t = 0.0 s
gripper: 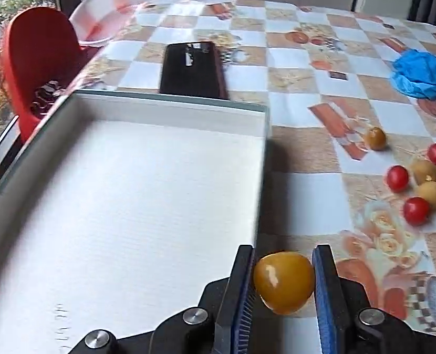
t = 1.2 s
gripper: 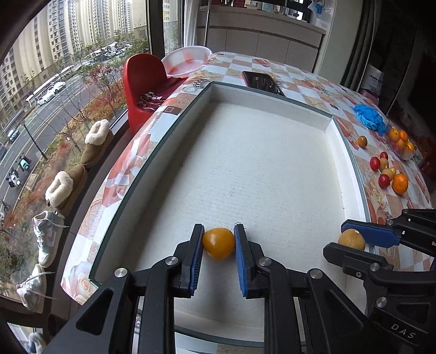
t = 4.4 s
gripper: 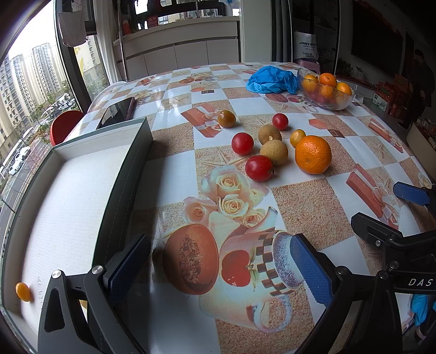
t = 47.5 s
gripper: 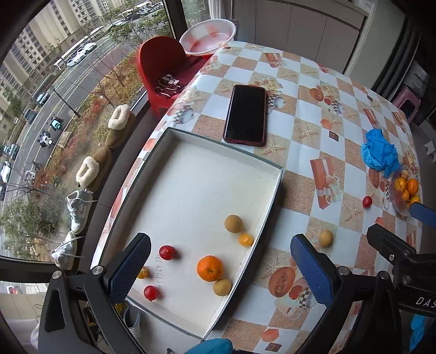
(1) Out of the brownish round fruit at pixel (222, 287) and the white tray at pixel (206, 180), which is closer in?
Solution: The brownish round fruit
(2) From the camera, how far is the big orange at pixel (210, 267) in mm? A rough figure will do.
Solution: 205 mm
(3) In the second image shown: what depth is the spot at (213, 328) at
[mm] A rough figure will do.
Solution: 87 mm
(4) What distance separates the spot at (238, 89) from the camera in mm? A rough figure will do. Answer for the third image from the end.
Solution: 233 mm
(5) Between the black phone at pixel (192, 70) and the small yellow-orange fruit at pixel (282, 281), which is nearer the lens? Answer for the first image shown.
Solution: The small yellow-orange fruit
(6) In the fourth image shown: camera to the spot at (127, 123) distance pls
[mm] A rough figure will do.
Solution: 758 mm
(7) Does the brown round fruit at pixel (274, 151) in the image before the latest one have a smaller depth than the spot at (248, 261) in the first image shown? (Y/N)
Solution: N
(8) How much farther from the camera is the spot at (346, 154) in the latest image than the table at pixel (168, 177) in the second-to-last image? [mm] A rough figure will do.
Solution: 114 mm
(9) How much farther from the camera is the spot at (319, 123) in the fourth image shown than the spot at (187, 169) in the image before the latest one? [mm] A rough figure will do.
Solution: 136 mm
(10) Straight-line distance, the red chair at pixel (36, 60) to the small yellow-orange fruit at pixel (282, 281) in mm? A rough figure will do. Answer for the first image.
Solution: 985 mm
